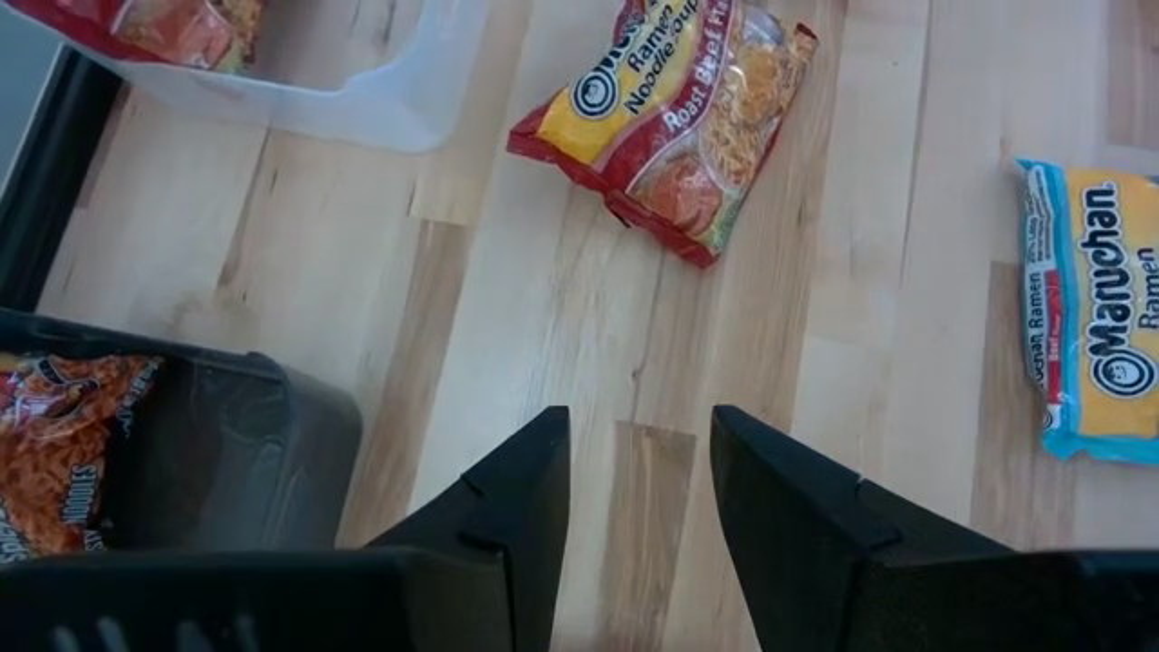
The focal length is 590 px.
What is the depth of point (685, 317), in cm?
29.7
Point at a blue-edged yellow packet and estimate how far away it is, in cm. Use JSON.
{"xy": [1089, 207], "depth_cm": 26.9}
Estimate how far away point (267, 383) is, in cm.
29.8
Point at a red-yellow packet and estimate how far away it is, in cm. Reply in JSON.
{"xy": [658, 129], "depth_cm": 27.1}
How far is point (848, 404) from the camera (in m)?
0.284
